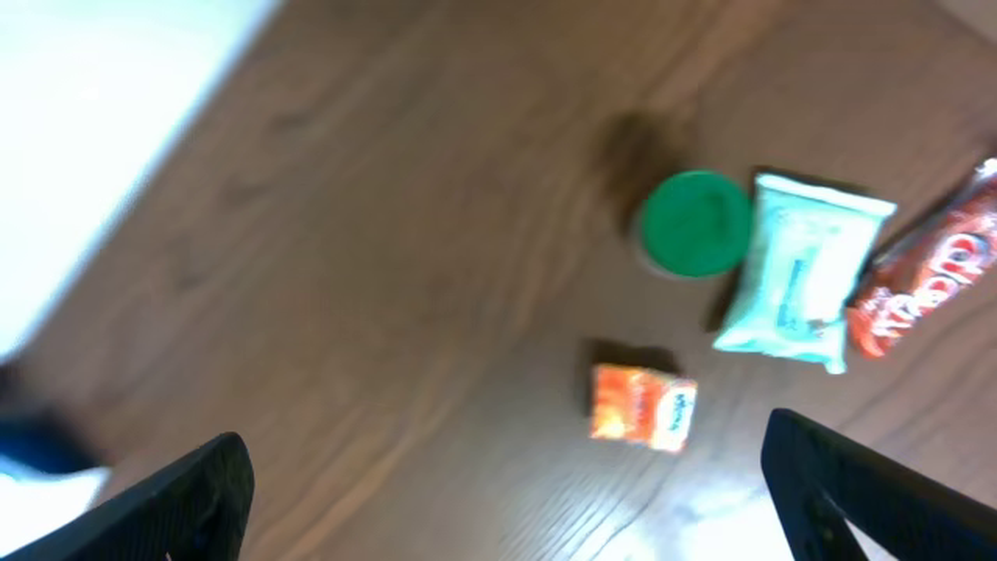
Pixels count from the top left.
depth to the green-lidded jar (centimetres) = 30.9
the crinkled packet at (818,223) distance along gripper axis (centimetres) = 27.0
hand lateral shift for the crinkled packet at (818,223) (centimetres; use signs: + is left) = -22.9
sideways offset of the green-lidded jar from fingertips (centimetres; count left as positive) = -12.1
